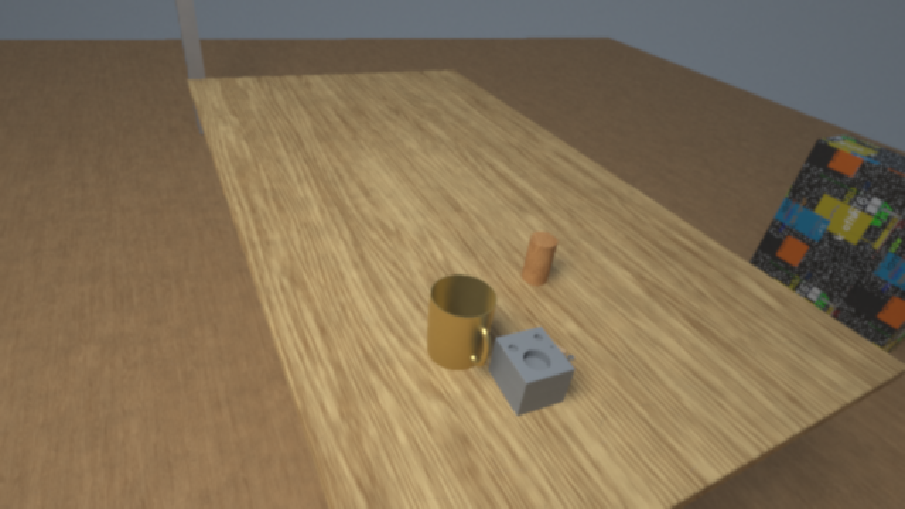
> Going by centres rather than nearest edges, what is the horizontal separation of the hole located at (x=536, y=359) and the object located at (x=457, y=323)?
12.9cm.
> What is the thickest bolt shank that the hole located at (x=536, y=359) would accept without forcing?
3.9cm.
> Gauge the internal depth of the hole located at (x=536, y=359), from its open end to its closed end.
1.5cm.
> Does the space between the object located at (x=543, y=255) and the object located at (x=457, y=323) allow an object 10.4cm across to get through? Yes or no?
Yes.
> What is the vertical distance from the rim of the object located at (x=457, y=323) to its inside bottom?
10.4cm.
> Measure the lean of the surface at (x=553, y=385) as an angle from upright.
0°.
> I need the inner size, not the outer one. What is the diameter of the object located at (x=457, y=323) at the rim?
9.3cm.
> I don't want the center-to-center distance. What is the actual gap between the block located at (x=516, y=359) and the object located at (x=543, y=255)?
18.6cm.
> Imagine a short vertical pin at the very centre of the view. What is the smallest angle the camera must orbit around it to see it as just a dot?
55°.
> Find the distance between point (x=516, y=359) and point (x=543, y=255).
26.5cm.
